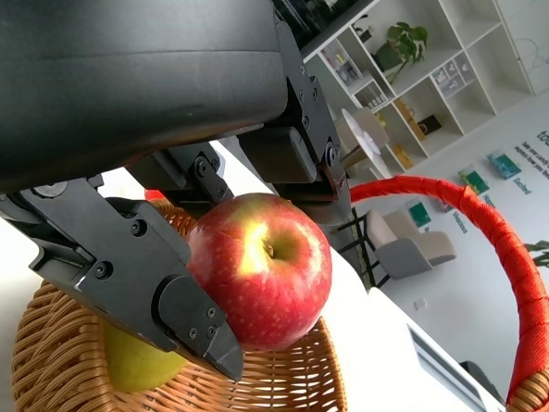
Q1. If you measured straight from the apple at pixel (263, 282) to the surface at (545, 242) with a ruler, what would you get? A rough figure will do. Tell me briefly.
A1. Approximately 202 centimeters.

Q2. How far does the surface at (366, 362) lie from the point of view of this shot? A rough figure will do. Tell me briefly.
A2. 48 centimeters.

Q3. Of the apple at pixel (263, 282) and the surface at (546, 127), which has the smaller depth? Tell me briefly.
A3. The closer one is the apple at pixel (263, 282).

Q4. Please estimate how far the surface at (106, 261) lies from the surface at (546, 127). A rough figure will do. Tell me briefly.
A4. It comes to 392 centimeters.

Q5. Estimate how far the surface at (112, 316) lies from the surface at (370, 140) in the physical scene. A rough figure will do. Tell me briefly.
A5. About 321 centimeters apart.

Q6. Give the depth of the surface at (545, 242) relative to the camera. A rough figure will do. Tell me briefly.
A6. About 168 centimeters from the camera.

